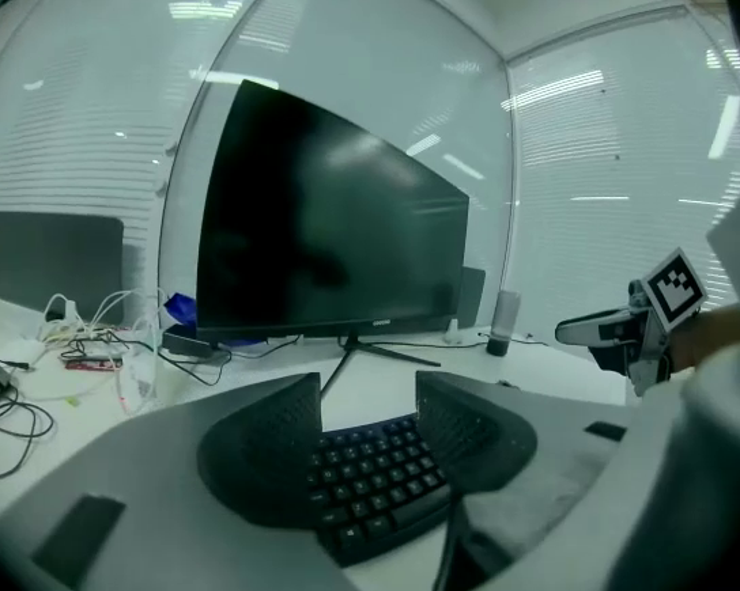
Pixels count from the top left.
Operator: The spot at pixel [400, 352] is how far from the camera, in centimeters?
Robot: 51.6 cm
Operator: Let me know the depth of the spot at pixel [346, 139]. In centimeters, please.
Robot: 27.0 cm
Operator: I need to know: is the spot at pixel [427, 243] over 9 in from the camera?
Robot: yes
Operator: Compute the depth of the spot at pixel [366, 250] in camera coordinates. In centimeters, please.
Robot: 34.2 cm
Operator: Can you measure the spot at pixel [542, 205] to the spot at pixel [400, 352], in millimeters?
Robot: 882 mm
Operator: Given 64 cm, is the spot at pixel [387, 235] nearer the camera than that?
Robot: yes
